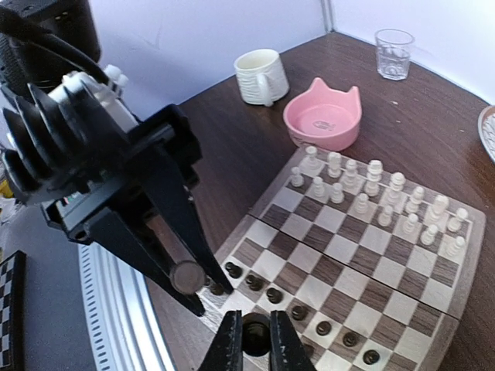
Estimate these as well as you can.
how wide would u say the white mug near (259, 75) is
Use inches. 3.8
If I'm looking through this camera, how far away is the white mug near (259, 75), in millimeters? 456
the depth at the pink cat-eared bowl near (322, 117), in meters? 0.440
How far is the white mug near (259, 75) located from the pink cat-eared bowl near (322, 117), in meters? 0.140
